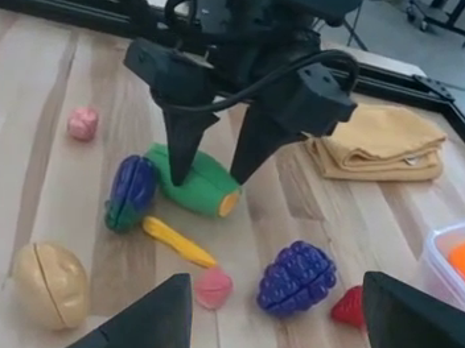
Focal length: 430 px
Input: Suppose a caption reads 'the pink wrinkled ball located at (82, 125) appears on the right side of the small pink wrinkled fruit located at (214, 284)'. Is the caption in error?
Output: yes
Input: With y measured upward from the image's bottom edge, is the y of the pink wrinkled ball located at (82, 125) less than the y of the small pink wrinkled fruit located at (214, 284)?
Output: no
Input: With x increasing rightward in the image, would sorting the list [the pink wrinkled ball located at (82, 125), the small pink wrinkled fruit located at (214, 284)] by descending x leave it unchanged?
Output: no
